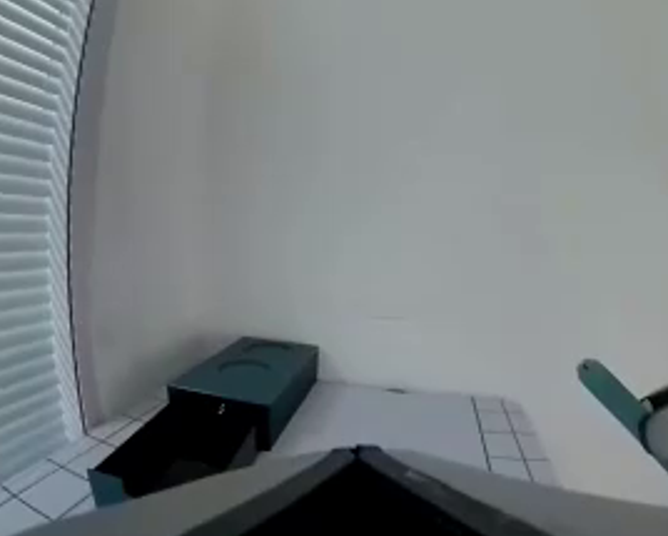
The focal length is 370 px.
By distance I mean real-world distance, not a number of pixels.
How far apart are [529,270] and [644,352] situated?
0.271 m

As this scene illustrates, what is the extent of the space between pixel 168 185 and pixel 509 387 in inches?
26.43

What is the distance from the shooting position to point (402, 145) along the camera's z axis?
606 millimetres

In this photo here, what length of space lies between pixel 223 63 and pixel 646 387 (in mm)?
995

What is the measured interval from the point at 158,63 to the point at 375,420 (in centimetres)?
64.7

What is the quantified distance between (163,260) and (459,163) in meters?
0.513

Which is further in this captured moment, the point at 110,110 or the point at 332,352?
the point at 332,352

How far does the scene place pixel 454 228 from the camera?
0.599m

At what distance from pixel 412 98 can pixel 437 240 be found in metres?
0.245

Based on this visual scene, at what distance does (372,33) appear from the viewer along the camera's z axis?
600mm

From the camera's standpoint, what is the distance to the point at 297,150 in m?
0.642

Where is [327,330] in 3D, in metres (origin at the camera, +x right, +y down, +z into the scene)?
(-0.011, 0.110, 0.655)

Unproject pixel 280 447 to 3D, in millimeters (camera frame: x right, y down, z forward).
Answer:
(-69, 229, 450)

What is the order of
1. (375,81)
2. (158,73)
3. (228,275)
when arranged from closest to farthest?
(158,73) → (375,81) → (228,275)

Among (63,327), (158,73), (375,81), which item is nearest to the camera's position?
(63,327)

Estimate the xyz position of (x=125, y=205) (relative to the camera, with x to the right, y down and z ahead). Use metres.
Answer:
(-0.301, -0.090, 0.503)

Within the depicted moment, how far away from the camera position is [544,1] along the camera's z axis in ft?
1.750

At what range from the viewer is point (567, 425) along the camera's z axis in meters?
0.577

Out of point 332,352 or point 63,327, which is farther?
point 332,352

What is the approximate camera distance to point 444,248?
0.605 meters

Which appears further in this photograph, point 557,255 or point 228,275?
point 228,275

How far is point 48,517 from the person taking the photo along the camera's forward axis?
274 mm

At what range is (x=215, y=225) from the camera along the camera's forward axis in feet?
2.240
